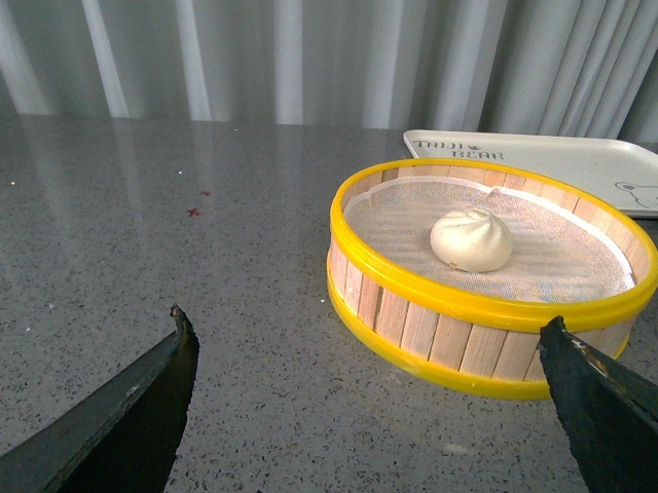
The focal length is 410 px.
Is the surface at 455,183 more remote from the camera than the surface at 128,430? Answer yes or no.
Yes.
Of the surface at 31,296 and the surface at 423,129, which has the smaller depth?
surface at 31,296
Tell me by how much the surface at 279,352 is farther from the camera than the surface at 207,426. I need it in millimeters. Number only.
46
Camera distance of the surface at 224,372? I need it in millimeters. Number only.
240
How far off is the surface at 128,430 from the surface at 31,296? I need it in millimeters. Number only.
286
